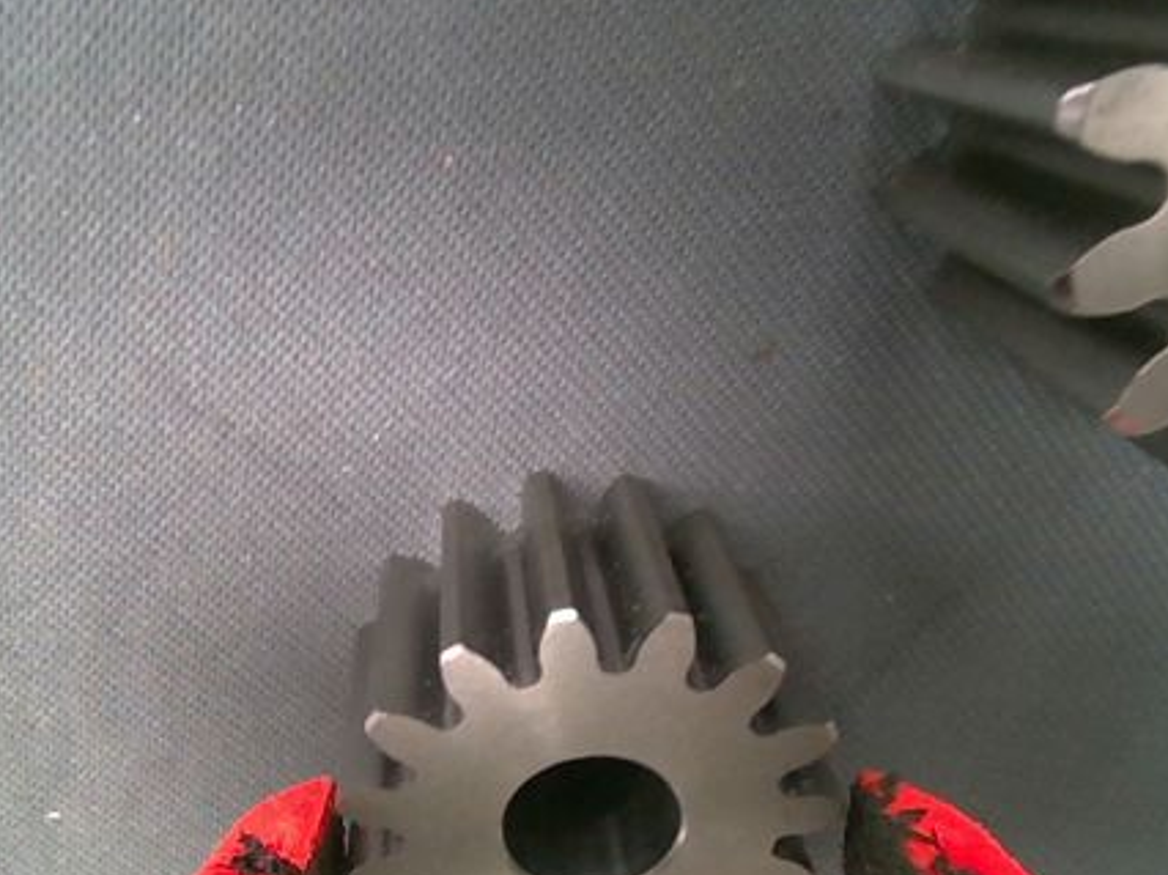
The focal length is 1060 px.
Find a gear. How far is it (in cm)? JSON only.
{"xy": [585, 802], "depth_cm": 9.7}
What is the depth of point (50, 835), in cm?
11.6
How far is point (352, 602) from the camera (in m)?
0.104
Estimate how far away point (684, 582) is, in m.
0.094
